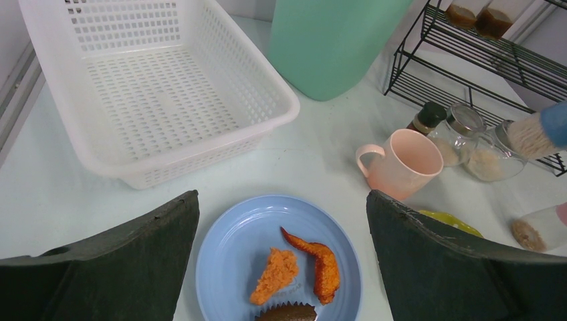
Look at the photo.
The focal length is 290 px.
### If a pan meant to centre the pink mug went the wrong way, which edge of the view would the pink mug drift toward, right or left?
right

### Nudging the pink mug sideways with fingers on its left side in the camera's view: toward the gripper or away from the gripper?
away from the gripper

